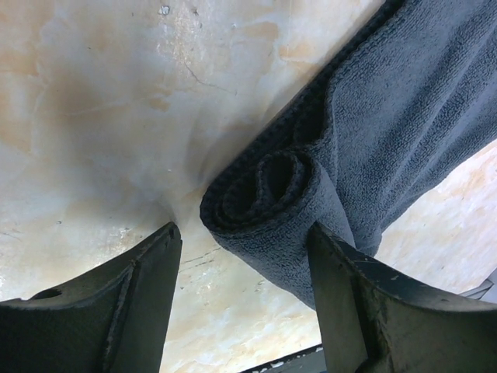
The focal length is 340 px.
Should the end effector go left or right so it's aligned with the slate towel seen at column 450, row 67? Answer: right
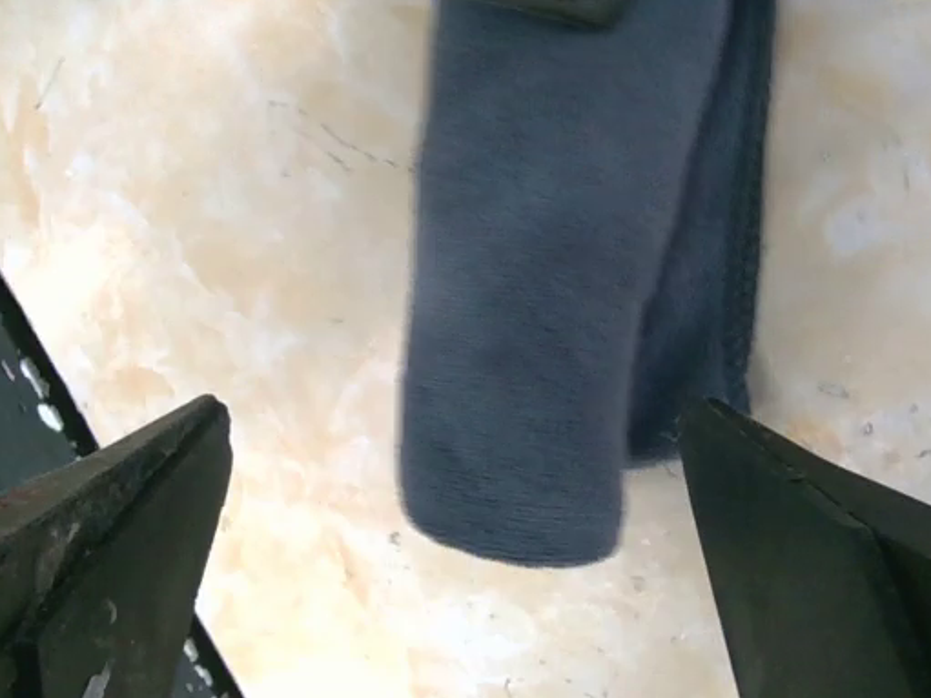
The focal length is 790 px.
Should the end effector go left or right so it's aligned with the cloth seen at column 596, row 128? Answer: right
